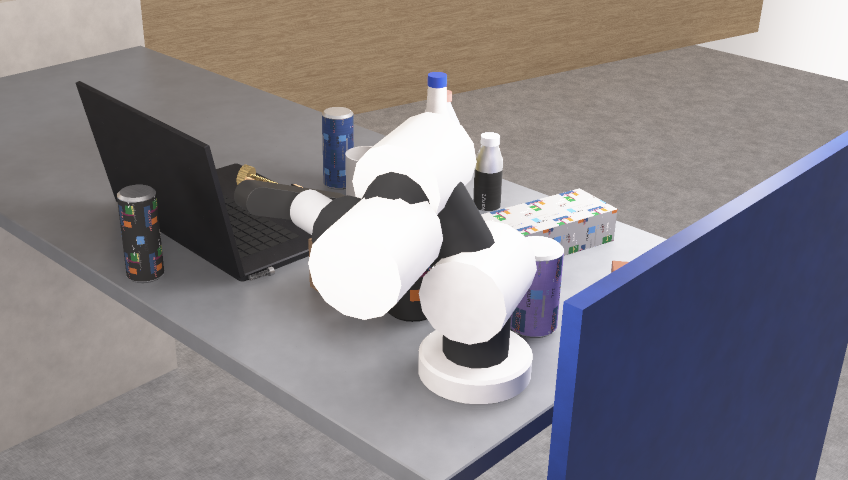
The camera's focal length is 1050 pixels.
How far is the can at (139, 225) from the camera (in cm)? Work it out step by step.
Real span: about 14.0 cm
Endpoints: (135, 185), (146, 282)
Span in the image = sqrt((146 - 135)^2 + (282 - 185)^2) = 98 px
Distance = focal length * real span / span in the image = 1050 * 14.0 / 98 = 150.0 cm
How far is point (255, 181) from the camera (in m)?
1.225
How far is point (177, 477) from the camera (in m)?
2.547
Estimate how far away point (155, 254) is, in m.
1.486
